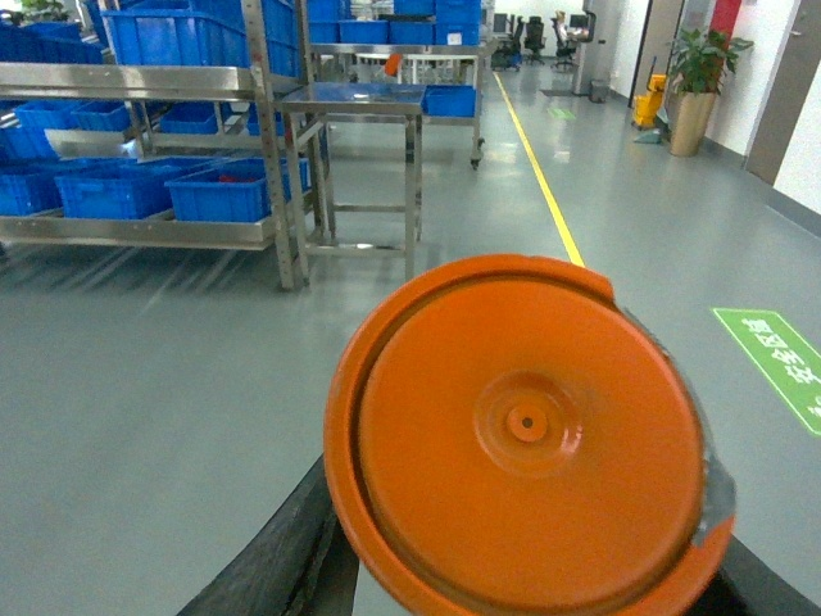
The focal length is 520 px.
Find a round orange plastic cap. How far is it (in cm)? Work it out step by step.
Position in the image: (515, 445)
Edges: (326, 435), (701, 435)
Size in the image = 701 - 326 = 375 px
Real size ≈ 4.8 cm
Distance = focal length × real size / size in the image = 520 × 4.8 / 375 = 6.7 cm
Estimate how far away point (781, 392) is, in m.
1.727
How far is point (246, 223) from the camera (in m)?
1.975
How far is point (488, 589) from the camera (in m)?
0.063
